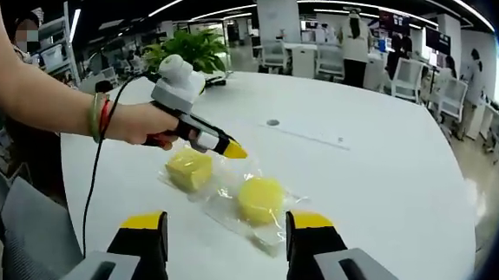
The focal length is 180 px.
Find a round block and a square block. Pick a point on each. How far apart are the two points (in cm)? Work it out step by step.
Round block: pixel (259, 198), depth ≈ 27.5 cm
Square block: pixel (188, 169), depth ≈ 35.6 cm
Offset in the image plane ≈ 13.2 cm
Depth offset = 35.6 - 27.5 = 8.1 cm
Straight-line distance = sqrt(offset in the image plane^2 + depth offset^2) = sqrt(13.2^2 + 8.1^2) = 15.5 cm
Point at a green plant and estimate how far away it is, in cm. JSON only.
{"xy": [199, 49], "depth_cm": 72.5}
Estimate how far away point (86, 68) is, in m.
4.207
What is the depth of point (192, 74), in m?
0.260
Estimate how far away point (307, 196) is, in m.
0.304
